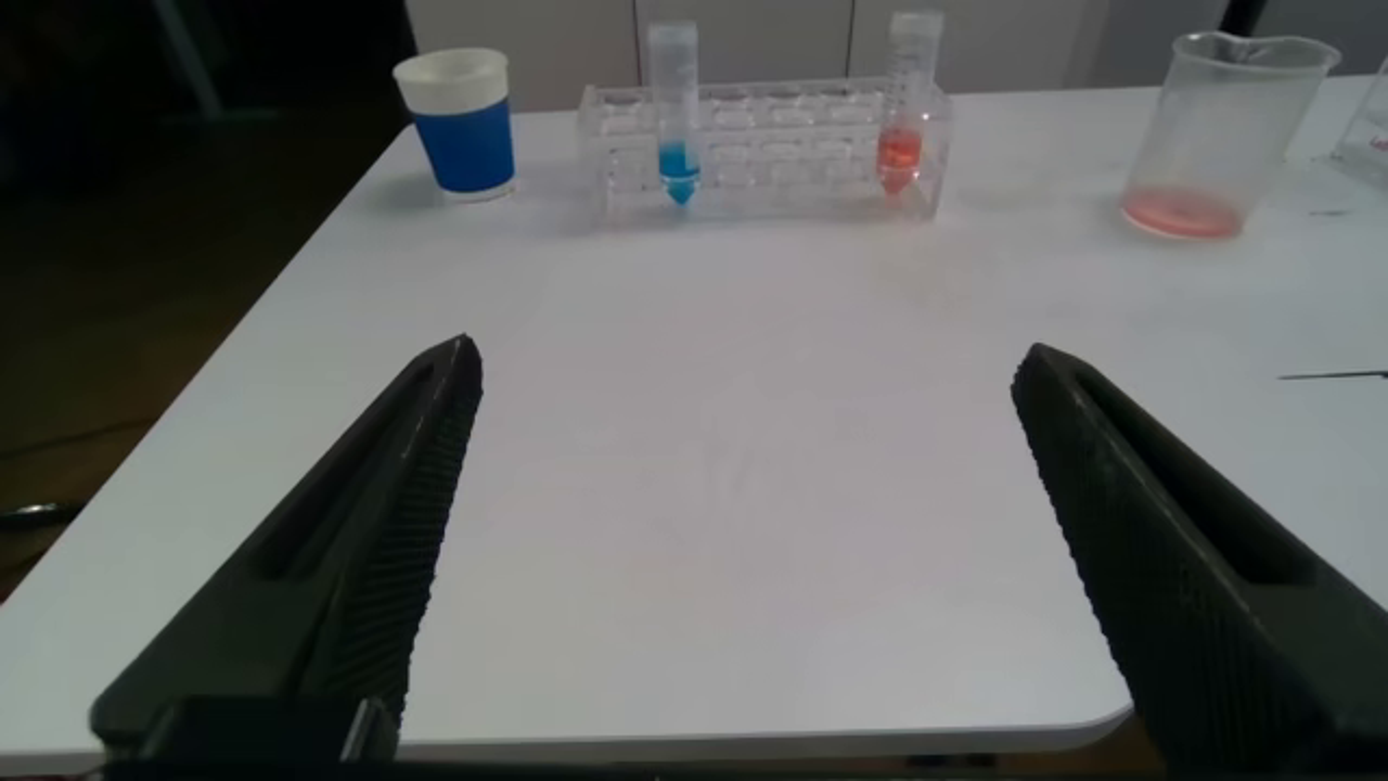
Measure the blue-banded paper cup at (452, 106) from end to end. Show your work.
Physical size ≈ 10.8 cm
Edge pixels: (448, 51), (459, 198)
Size in pixels = √((459 − 448)² + (198 − 51)²) = 147 px
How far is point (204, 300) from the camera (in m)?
1.895
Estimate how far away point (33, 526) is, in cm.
112.9
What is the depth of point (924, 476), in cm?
29.6
